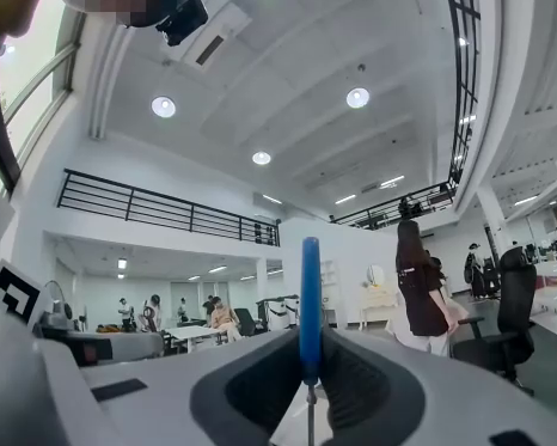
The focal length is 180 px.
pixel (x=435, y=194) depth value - 410 centimeters.
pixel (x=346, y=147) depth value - 569 centimeters.
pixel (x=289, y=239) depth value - 577 centimeters.
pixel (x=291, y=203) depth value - 732 centimeters.
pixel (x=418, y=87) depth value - 323 centimeters.
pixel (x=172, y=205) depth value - 423 centimeters.
